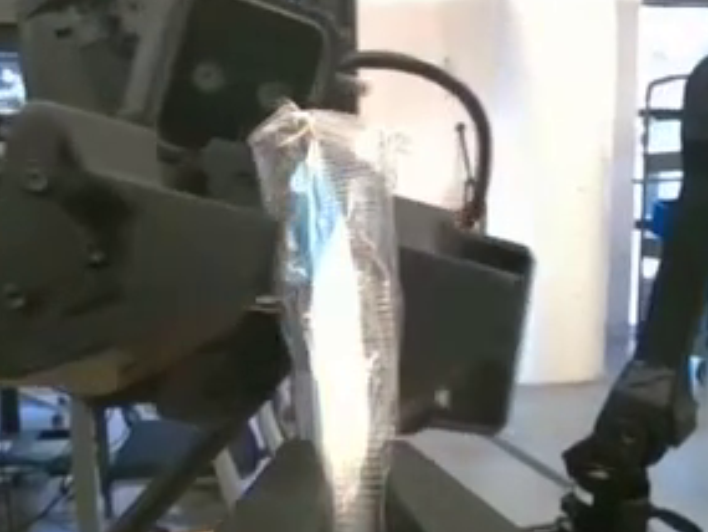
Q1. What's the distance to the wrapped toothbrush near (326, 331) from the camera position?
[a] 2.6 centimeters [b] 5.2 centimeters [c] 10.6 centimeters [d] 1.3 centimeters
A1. c

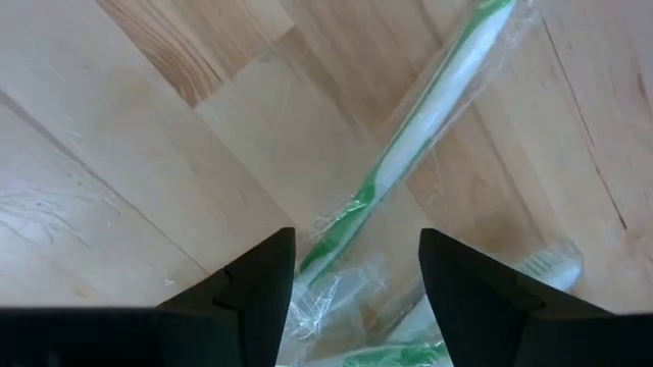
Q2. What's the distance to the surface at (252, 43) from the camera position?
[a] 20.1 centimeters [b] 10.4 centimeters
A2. b

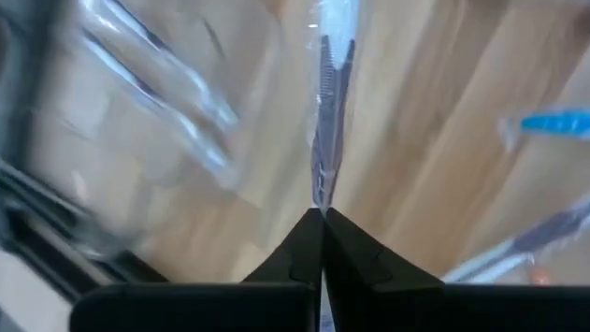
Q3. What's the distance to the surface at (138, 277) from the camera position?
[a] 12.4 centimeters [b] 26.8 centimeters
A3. b

